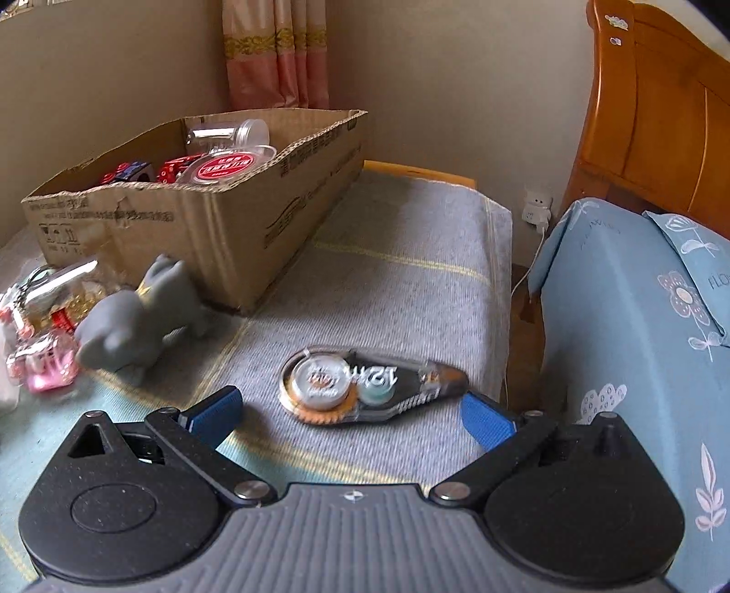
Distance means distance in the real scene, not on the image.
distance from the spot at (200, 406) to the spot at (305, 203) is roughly 15.8 cm
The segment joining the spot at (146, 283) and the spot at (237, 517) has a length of 14.7 cm.
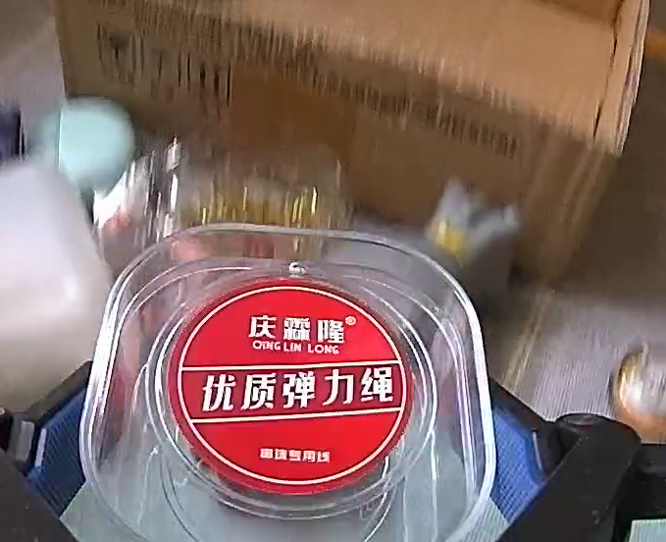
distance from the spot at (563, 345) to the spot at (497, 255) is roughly 5.1 cm
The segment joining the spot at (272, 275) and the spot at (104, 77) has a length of 22.9 cm.
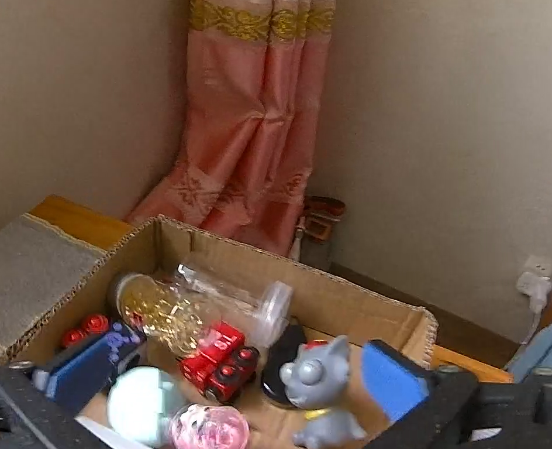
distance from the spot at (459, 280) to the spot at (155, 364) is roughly 96.4 cm
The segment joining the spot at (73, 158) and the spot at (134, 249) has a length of 31.6 cm.
